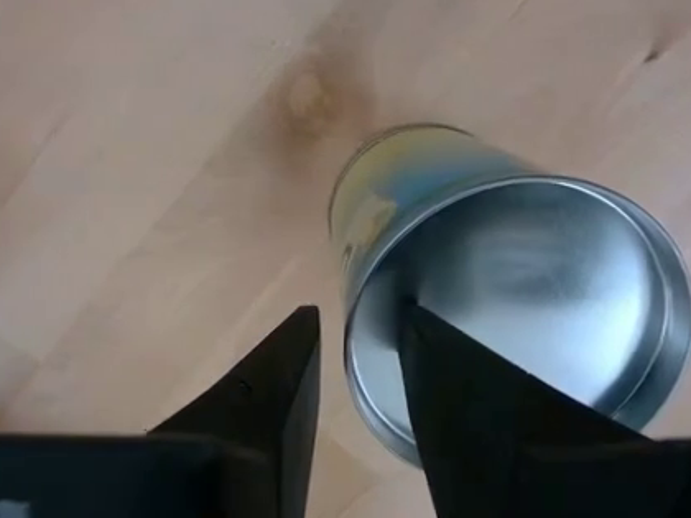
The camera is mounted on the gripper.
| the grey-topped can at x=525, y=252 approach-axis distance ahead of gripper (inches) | 0.3 |
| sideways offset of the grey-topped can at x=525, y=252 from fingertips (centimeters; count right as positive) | 3.5 |
